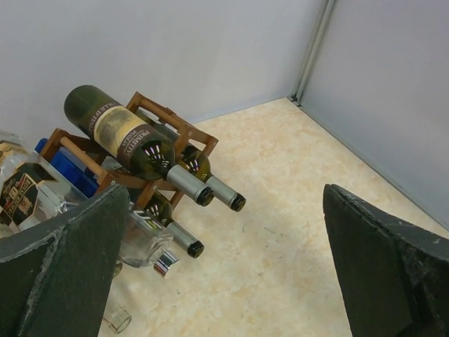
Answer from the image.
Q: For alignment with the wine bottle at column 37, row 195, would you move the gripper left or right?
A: Left
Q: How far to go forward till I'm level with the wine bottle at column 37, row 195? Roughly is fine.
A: 131 millimeters
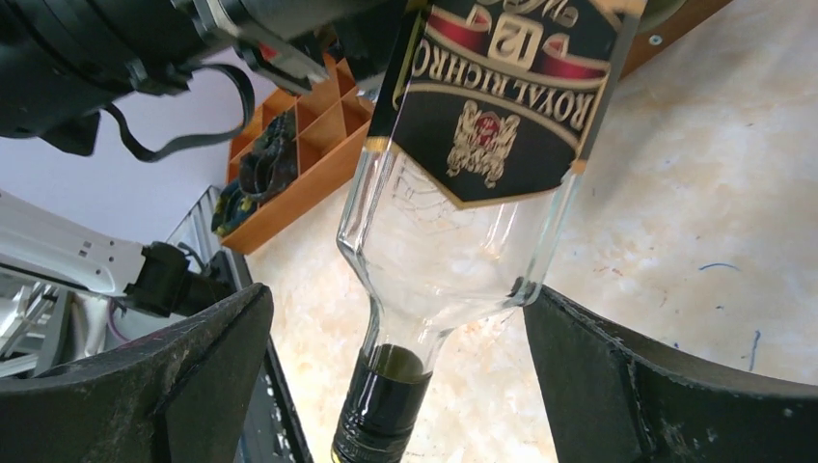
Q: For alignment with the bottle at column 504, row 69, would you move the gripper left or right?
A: Right
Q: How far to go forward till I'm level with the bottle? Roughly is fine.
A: 25 millimeters
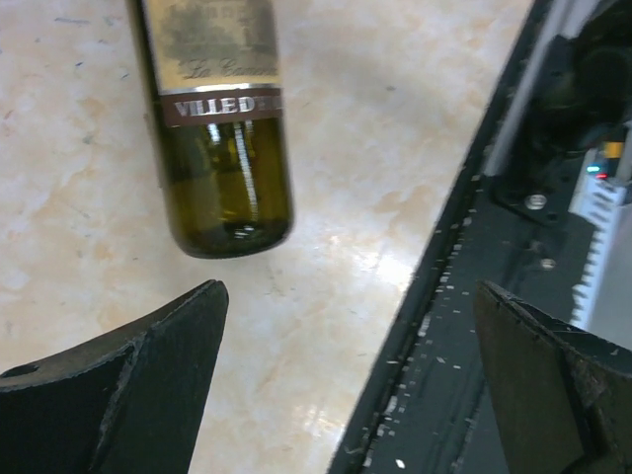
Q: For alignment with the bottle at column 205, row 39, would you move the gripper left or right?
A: Left
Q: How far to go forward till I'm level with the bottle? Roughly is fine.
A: 114 millimeters
